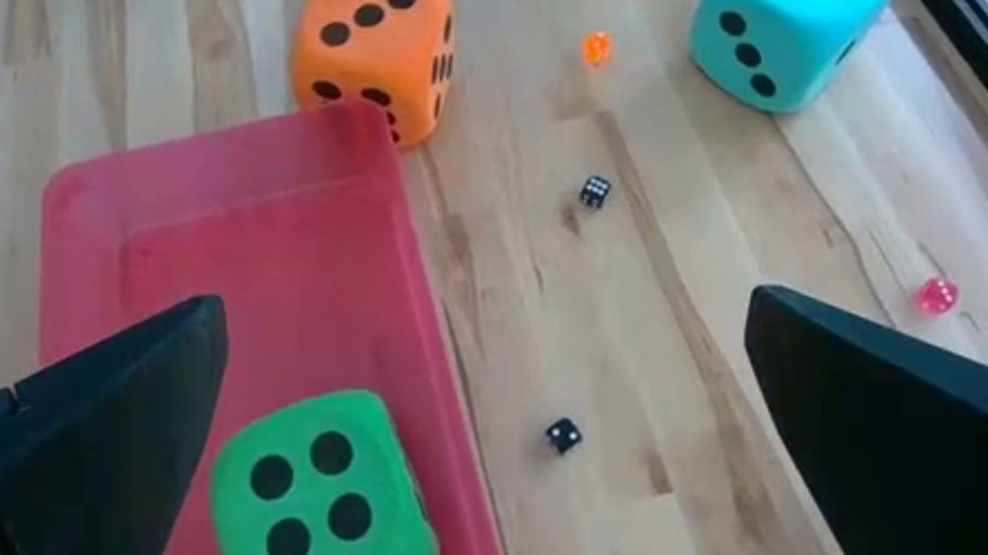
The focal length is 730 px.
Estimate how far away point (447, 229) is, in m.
0.426
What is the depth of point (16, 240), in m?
0.441
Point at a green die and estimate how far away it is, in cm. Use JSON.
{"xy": [318, 493], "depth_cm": 28.6}
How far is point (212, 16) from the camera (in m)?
0.518
